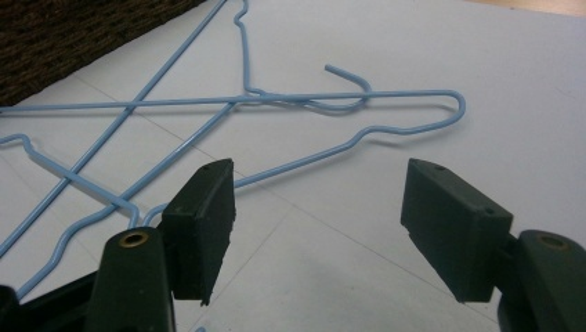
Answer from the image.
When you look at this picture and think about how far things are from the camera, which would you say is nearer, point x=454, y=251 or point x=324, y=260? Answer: Point x=454, y=251.
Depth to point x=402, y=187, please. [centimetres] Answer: 18.0 cm.
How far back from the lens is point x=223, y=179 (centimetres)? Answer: 8.6 cm.
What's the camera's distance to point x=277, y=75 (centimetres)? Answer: 26.6 cm.
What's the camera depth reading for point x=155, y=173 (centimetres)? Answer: 20.5 cm.
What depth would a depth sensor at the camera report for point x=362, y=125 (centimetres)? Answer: 21.6 cm.
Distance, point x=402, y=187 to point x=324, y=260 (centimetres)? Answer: 6.6 cm.
